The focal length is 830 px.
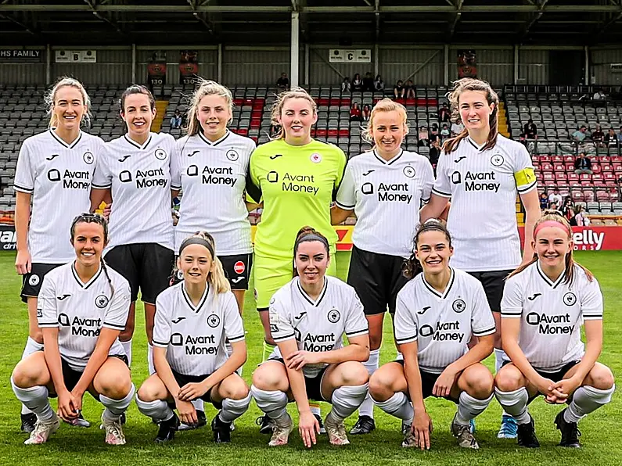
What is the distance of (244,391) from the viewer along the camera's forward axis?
369cm

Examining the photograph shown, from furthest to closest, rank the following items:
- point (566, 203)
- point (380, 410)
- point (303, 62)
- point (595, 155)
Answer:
point (303, 62)
point (595, 155)
point (566, 203)
point (380, 410)

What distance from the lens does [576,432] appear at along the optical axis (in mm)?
3785

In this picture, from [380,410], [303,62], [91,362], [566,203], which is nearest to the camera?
[91,362]

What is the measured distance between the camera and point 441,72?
26.6 meters

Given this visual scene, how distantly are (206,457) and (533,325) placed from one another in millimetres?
1560

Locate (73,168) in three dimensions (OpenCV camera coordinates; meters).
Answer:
(-1.18, -0.32, 4.11)

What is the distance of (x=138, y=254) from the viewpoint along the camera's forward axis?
4.18m

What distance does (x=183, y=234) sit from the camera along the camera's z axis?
13.7 ft

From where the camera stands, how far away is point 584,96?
80.3 ft

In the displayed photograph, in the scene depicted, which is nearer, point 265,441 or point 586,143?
point 265,441

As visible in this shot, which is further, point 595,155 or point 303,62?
point 303,62

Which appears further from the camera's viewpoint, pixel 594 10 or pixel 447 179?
pixel 594 10

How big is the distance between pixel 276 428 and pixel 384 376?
1.81 feet

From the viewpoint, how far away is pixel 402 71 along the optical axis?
87.6 feet

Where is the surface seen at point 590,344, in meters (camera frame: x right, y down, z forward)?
(1.23, 0.49, 3.68)

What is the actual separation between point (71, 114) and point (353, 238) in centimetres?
154

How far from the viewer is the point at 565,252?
3717mm

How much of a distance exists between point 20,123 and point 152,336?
21314mm

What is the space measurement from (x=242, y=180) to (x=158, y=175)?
42cm

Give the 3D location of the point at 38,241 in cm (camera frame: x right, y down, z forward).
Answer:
(-134, 4, 411)

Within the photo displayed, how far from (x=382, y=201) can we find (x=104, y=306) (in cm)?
142

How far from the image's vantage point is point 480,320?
12.3 feet
